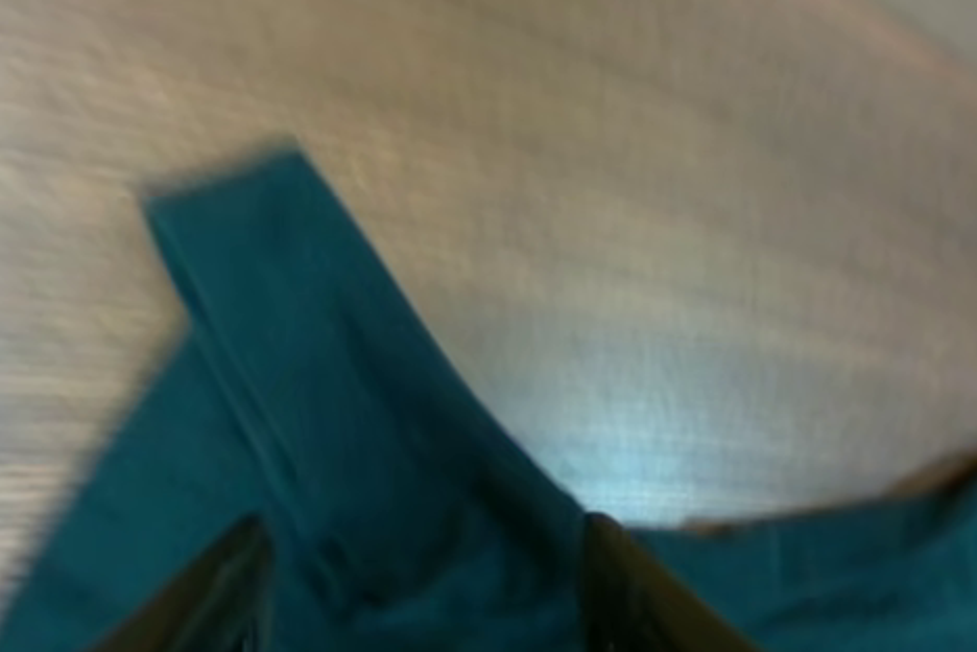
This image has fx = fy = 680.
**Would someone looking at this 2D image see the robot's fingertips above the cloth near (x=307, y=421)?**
no

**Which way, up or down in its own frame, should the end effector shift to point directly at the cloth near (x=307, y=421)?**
down

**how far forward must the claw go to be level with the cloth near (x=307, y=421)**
about 6.9 centimetres

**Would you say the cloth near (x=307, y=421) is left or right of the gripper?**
left

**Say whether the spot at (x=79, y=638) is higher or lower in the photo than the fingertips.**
lower

